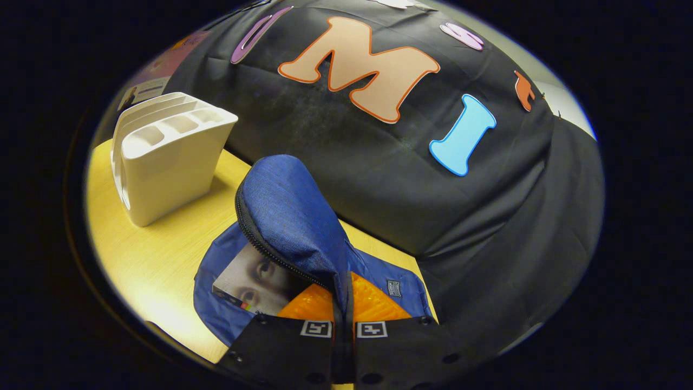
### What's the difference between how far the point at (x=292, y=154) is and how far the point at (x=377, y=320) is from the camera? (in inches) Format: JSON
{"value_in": 15.4}

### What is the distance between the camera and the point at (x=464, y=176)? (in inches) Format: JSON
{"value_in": 18.2}

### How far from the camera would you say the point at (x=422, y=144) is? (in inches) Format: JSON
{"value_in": 16.9}

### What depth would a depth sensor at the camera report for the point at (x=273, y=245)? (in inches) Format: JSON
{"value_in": 3.8}

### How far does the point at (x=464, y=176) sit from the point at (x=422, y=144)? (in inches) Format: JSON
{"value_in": 7.6}

